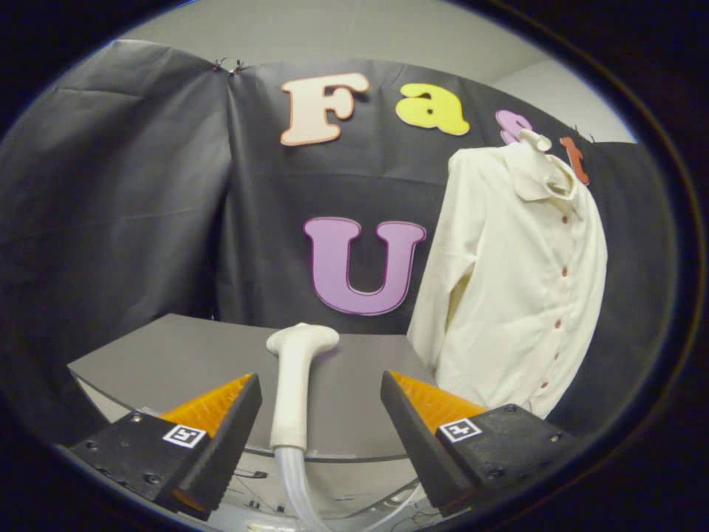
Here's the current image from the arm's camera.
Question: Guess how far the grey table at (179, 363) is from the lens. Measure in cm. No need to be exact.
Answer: Depth: 26 cm.

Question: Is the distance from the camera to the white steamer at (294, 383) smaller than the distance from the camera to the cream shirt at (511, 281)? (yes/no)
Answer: Yes

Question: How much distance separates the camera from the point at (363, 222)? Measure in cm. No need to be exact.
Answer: It's 65 cm away.

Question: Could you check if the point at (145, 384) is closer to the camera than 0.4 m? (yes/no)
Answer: Yes

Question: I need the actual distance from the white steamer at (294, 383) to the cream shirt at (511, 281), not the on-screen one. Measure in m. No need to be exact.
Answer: It's about 0.31 m.

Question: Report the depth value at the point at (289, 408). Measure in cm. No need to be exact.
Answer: I'd estimate 18 cm.

